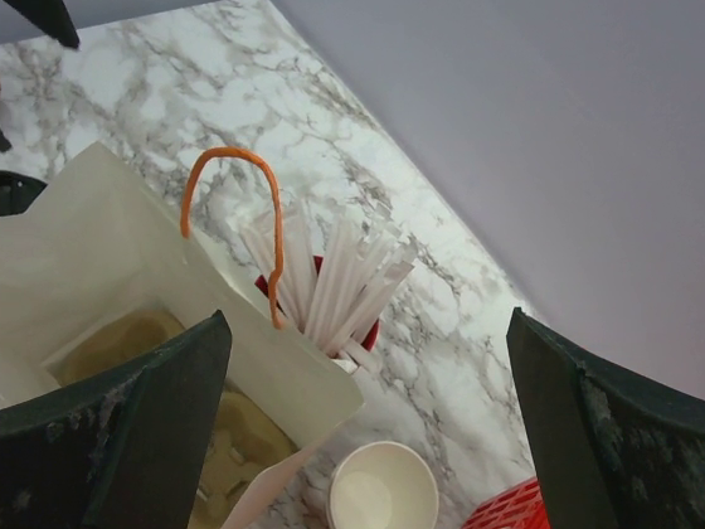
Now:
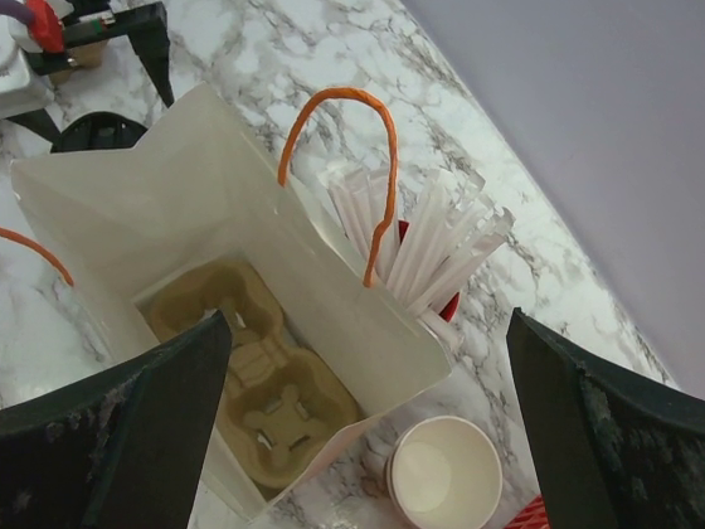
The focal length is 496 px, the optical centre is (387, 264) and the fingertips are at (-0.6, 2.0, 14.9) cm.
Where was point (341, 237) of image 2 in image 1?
[250, 281]
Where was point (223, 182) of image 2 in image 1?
[130, 235]
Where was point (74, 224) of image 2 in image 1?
out of view
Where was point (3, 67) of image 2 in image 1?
out of view
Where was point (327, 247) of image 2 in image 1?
[236, 293]
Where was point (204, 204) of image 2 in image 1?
[112, 259]
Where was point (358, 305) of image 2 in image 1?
[275, 345]
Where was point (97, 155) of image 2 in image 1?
out of view
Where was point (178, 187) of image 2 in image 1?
[81, 245]
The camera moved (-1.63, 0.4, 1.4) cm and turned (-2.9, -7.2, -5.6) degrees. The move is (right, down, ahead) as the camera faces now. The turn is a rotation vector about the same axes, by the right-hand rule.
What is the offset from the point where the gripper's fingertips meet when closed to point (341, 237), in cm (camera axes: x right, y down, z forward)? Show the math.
Same point in image 1: (250, 281)
Lens distortion: small
With the camera's turn undone = (250, 281) rotated by (2.9, 7.2, 5.6) degrees = (315, 246)
Shift in x = 315 − 341 = -26 px
Pixels from centre = 315 − 387 = -72 px
Depth = (focal length × move right − pixels from centre × move ahead) ÷ shift = (496 × (-1.63) − (-72) × 1.4) ÷ (-26) = (-808.48 − (-100.8)) ÷ (-26) = -707.68 ÷ (-26) = 27.2 cm
Right of the camera = (x − centre x) × depth ÷ focal length = (341 − 387) × 27.2 ÷ 496 = -2.5 cm
Down from the camera = (y − centre y) × depth ÷ focal length = (237 − 264) × 27.2 ÷ 496 = -1.5 cm
Offset = (right, down, depth) − fingertips = (-2.5, -1.5, 27.2) − (-0.6, 2.0, 14.9) = (-1.9, -3.5, 12.3) cm
Is that point where the fingertips would close? no
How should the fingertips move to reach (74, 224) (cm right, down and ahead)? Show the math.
Same point in image 1: out of view, so can't triangulate
Depth ≈ 27.8 cm
Right of the camera ≈ -17.7 cm
Down from the camera ≈ -2.3 cm
Offset = (right, down, depth) − fingertips = (-17.7, -2.3, 27.8) − (-0.6, 2.0, 14.9) = (-17.1, -4.3, 12.9) cm
Is that point where the fingertips would close? no
